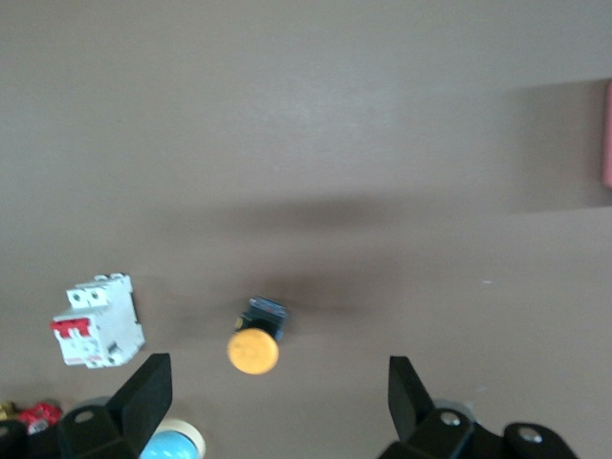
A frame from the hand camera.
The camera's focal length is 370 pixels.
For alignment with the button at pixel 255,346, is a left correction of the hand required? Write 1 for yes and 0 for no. 1
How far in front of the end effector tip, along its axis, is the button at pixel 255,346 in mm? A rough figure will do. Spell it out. One hundred twenty-seven millimetres
